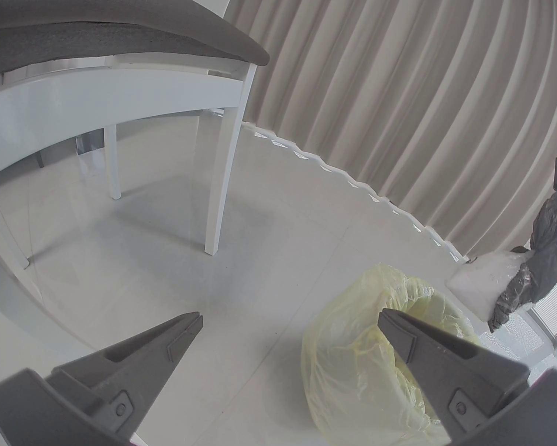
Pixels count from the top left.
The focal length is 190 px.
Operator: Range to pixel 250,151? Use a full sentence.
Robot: Judging by eye, pixel 250,151 is 43.8 in from the camera.
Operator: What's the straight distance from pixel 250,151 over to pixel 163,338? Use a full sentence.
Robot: Measured in 3D, the distance from pixel 250,151 to pixel 163,338 is 45.7 in.
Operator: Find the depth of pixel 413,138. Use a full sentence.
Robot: Measured from the camera, pixel 413,138 is 37.4 in away.
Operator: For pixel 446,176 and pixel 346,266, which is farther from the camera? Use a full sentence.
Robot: Of pixel 446,176 and pixel 346,266, the more distant from the viewpoint is pixel 446,176.
